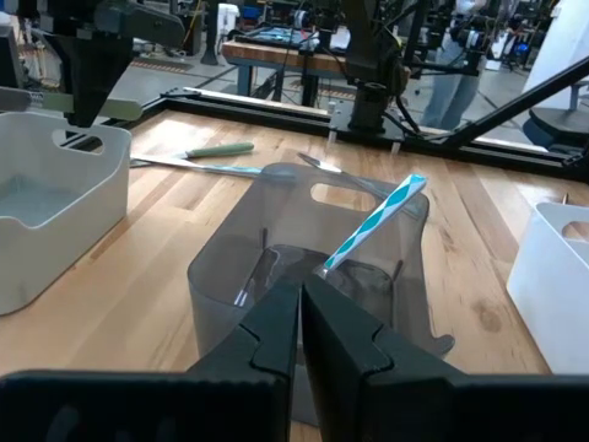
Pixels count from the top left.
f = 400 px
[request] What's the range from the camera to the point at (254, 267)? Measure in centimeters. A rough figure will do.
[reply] 35 centimeters
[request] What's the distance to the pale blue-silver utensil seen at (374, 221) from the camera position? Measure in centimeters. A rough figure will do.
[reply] 31 centimeters
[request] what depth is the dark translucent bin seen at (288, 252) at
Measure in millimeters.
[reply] 376 millimeters
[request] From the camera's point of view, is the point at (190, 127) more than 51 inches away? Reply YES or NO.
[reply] NO
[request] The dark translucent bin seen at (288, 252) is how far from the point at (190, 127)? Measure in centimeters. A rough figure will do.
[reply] 37 centimeters
